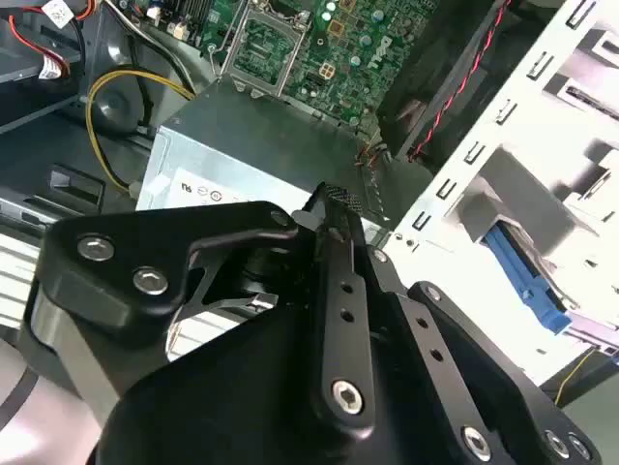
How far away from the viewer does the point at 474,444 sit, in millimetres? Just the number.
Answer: 64
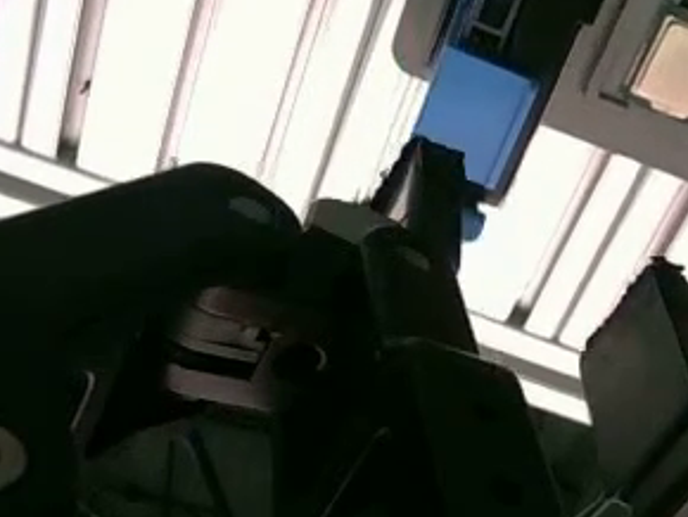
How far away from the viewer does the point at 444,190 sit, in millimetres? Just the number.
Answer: 138
